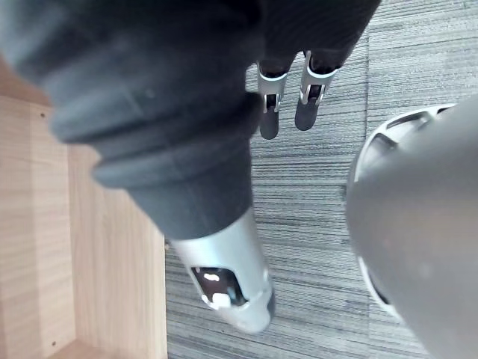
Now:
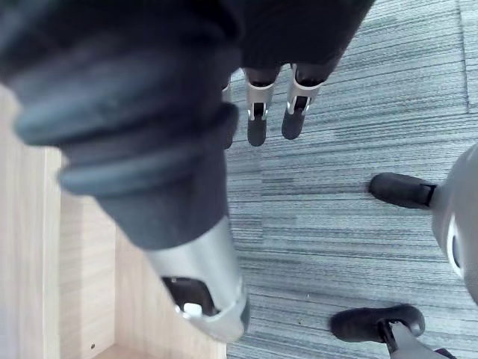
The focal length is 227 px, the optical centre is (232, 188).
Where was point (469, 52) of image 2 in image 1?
[371, 103]
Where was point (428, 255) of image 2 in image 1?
[322, 283]
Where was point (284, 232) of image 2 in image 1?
hidden
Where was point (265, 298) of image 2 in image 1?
[197, 309]
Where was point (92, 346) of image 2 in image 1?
[54, 343]
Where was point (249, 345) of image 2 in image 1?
[185, 347]
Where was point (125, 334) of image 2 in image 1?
[83, 332]
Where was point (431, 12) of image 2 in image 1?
hidden
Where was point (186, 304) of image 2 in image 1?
on the gripper
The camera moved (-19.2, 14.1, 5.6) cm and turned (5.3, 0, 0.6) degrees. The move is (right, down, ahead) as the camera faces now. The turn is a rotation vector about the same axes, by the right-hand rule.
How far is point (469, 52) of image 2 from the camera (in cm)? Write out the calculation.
In image 1: (371, 103)
Lens distortion: too large to triangulate
Depth ≈ 46.1 cm
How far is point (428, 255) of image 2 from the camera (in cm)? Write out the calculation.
In image 1: (322, 283)
Lens distortion: small
Corrected for the turn = (322, 283) rotated by (-5.3, 0, -0.6) degrees = (327, 308)
Shift in x = 327 - 428 = -101 px
Pixels from centre = 327 - 232 = 95 px
Depth = (focal length * move right - pixels from centre * move ahead) / shift = (227 * (-19.2) - 95 * 5.6) / (-101) = (-4358.4 - 532) / (-101) = -4890.4 / (-101) = 48.4 cm
